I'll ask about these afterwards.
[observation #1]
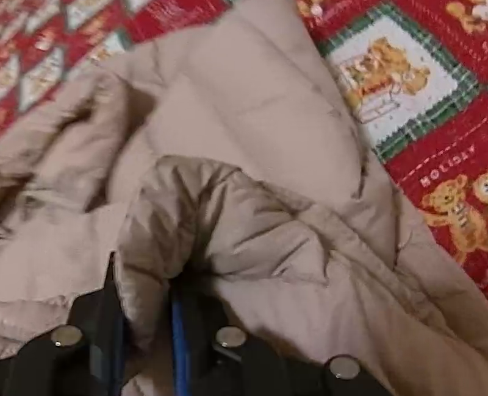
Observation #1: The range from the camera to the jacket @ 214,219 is 10.8 centimeters.
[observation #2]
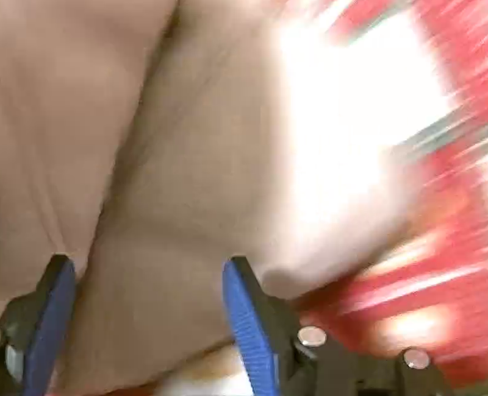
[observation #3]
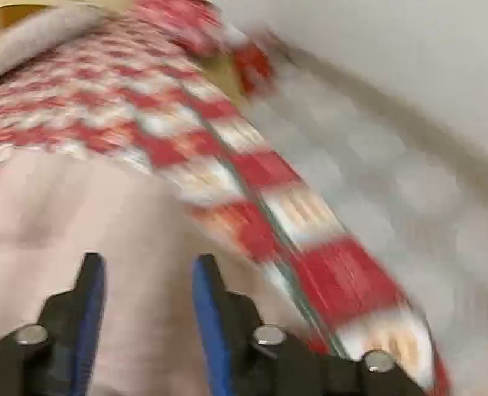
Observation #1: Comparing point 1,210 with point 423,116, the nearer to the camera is point 423,116.
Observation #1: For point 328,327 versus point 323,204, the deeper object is point 323,204.
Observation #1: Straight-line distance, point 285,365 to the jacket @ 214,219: 4.9 centimeters.
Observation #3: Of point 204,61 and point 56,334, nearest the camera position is point 56,334.
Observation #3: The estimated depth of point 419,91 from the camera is 112.2 centimeters.
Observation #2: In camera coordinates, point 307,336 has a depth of 8.5 centimeters.
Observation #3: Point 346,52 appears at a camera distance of 144.0 centimeters.
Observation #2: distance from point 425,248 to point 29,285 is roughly 13.6 centimeters
